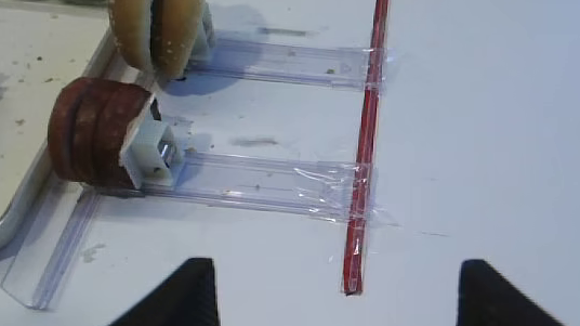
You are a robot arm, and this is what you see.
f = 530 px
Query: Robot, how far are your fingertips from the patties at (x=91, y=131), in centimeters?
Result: 22.2 centimeters.
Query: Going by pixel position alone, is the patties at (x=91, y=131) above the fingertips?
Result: Yes.
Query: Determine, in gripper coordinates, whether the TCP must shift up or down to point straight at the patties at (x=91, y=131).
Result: Down.
